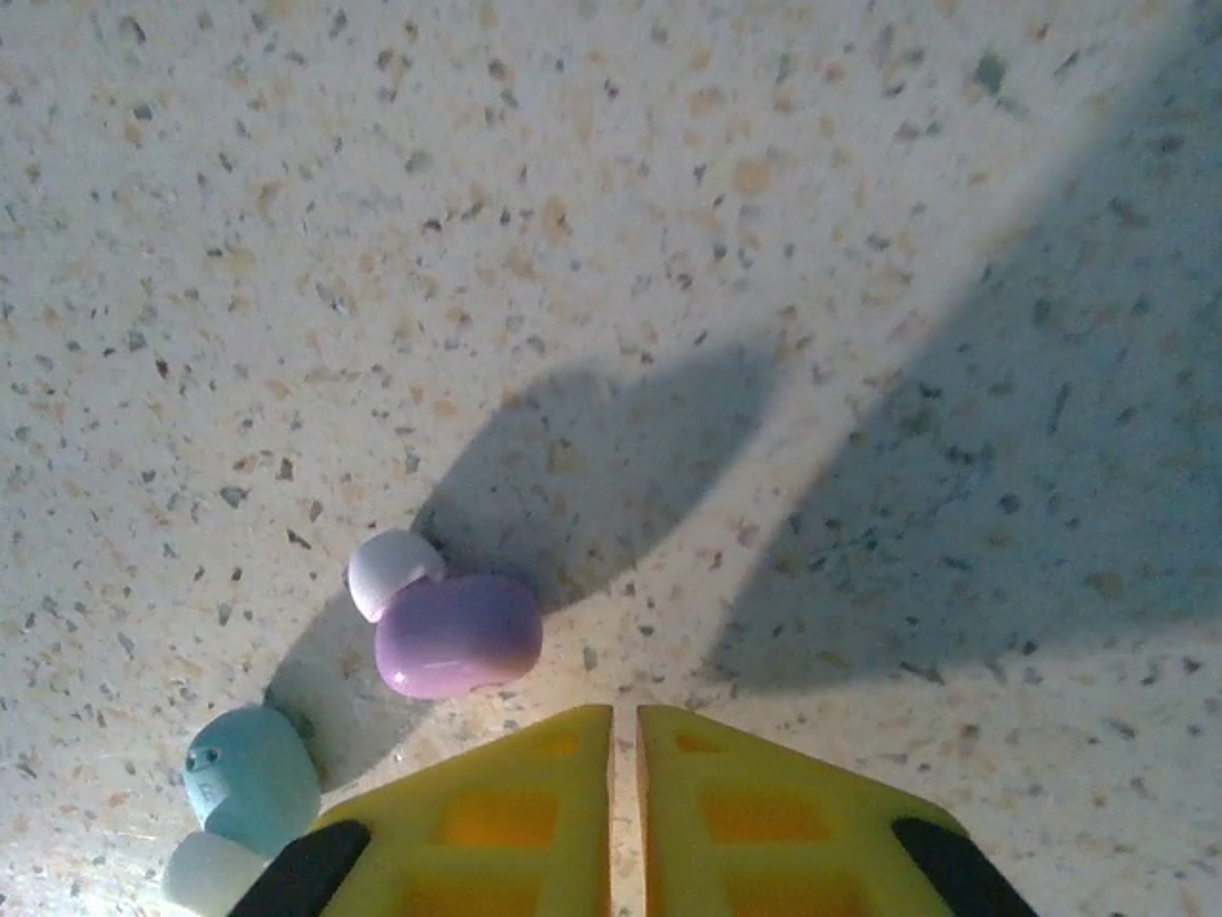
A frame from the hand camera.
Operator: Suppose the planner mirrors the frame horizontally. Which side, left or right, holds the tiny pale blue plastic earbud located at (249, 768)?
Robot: right
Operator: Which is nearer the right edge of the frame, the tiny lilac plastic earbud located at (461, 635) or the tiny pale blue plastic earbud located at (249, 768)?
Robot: the tiny lilac plastic earbud
